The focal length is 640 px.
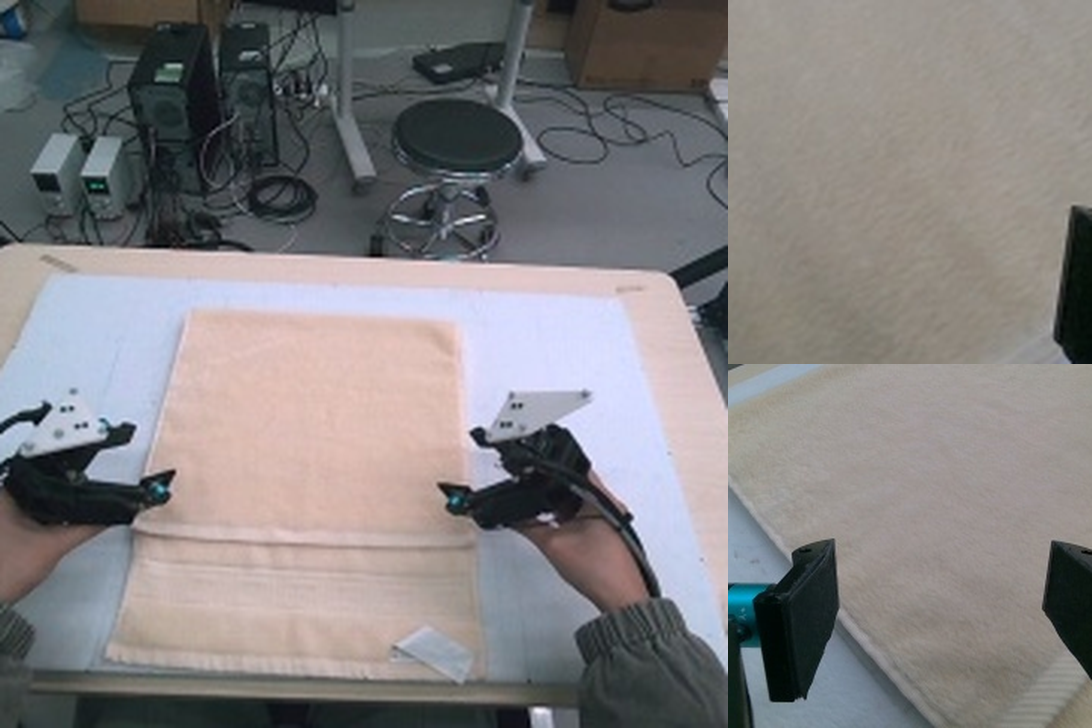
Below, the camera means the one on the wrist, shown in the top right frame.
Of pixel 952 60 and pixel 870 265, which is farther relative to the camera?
pixel 952 60

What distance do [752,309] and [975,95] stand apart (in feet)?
0.351

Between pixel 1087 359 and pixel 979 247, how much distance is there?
3.47 inches

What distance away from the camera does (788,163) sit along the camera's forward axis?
0.632ft

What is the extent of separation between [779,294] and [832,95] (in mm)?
73

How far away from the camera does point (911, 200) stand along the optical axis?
196 mm

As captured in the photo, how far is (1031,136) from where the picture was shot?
0.220 meters

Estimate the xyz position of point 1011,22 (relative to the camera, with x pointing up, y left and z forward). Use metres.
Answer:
(0.058, -0.035, 0.247)

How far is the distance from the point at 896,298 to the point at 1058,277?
0.159 ft

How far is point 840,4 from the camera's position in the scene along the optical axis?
0.234 meters

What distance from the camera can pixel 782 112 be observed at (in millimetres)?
202

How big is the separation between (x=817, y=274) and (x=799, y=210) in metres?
0.021

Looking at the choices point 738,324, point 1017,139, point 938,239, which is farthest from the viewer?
point 1017,139

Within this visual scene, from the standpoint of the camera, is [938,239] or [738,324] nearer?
[738,324]

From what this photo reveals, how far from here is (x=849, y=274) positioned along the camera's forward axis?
6.97 inches

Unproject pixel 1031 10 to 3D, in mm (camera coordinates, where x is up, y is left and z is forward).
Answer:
(63, -43, 253)

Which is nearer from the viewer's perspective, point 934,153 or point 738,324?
point 738,324

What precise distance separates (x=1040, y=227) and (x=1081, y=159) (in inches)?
1.24

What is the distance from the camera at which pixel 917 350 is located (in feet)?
0.557

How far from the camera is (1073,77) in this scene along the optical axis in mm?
238

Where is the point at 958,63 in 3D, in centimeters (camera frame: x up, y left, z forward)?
(4.1, -1.5, 23.0)

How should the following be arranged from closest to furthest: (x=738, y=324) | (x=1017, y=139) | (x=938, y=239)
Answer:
(x=738, y=324) → (x=938, y=239) → (x=1017, y=139)

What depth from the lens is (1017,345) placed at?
0.583ft
